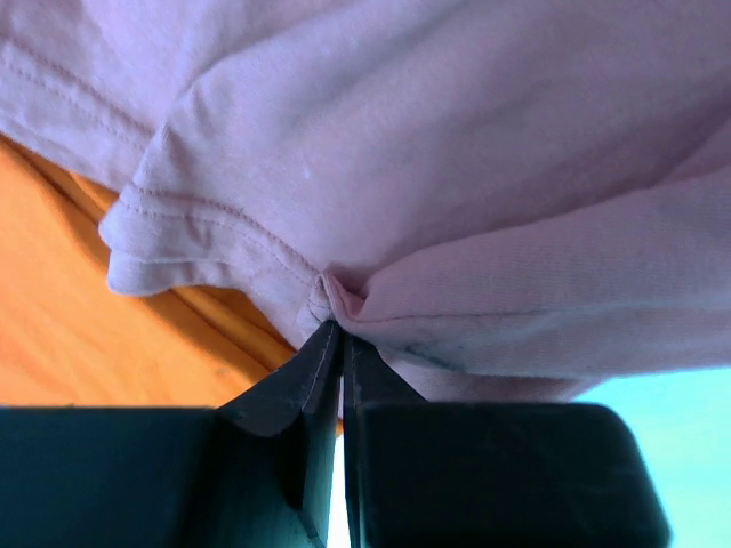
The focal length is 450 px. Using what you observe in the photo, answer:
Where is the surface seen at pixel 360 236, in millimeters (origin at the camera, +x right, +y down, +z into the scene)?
(0, -13, 129)

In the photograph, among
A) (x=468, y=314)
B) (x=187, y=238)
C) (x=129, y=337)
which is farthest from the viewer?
(x=129, y=337)

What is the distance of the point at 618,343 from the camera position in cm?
11.3

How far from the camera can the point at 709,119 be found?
8.6cm

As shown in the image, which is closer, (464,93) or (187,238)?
(464,93)

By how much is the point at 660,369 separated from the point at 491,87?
0.273 ft

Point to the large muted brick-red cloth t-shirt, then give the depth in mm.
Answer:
(457, 171), 110 mm

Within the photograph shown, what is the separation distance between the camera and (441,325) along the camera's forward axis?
11.3cm

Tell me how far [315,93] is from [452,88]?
3.4cm

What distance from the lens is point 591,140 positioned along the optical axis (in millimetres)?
96

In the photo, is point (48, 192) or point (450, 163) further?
point (48, 192)

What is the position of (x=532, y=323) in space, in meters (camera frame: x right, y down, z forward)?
(0.042, 0.010, 0.108)

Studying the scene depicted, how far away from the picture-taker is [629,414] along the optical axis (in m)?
0.034

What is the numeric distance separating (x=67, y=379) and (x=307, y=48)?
0.246 metres

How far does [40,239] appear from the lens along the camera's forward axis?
0.164 metres

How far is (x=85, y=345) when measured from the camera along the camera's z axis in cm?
21.9

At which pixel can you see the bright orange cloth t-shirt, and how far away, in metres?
(69, 331), 0.216 metres

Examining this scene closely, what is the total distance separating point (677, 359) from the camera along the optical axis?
0.111m

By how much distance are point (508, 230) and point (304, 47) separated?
6.5 cm
